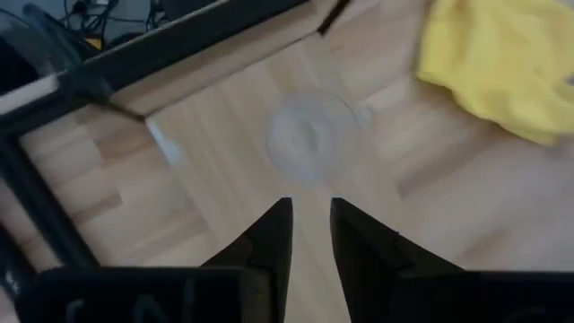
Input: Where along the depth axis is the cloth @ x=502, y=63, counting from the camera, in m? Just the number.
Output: 0.354
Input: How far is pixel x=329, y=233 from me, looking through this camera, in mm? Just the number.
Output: 316
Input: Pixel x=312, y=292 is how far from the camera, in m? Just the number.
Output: 0.316
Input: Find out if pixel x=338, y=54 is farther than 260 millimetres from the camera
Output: yes
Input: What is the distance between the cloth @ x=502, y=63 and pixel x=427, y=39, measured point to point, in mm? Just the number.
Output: 96
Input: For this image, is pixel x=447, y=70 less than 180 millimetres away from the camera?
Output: no
